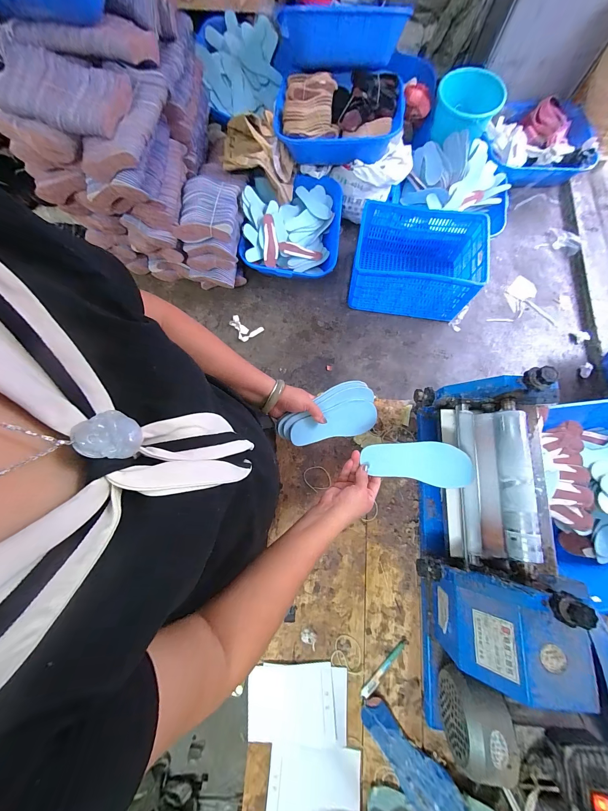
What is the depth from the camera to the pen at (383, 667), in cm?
60.4
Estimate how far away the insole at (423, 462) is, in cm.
53.6
